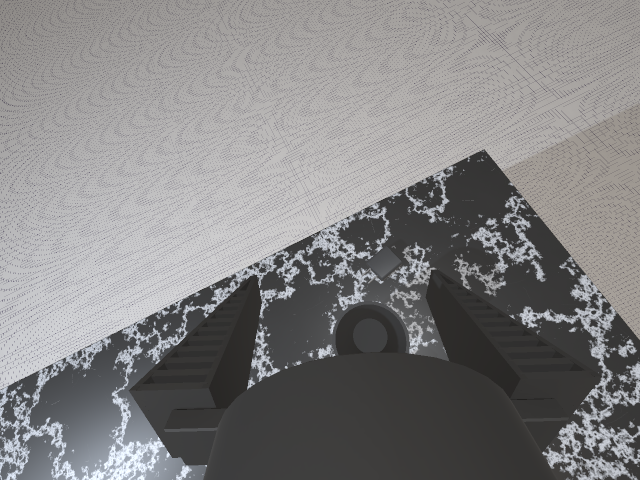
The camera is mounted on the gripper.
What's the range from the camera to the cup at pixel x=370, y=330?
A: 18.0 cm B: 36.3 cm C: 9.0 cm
B
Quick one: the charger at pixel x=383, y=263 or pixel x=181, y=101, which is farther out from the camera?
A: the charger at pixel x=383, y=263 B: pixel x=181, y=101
B
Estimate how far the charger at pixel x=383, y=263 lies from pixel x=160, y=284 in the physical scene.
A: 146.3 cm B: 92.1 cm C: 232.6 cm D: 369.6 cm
A
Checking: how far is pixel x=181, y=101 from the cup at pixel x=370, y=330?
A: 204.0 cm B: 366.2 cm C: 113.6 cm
A
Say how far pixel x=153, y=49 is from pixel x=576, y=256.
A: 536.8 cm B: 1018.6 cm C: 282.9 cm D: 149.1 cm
C
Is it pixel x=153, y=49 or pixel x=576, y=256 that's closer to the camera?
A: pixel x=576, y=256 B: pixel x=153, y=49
A
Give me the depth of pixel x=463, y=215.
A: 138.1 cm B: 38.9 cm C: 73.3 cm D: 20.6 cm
B
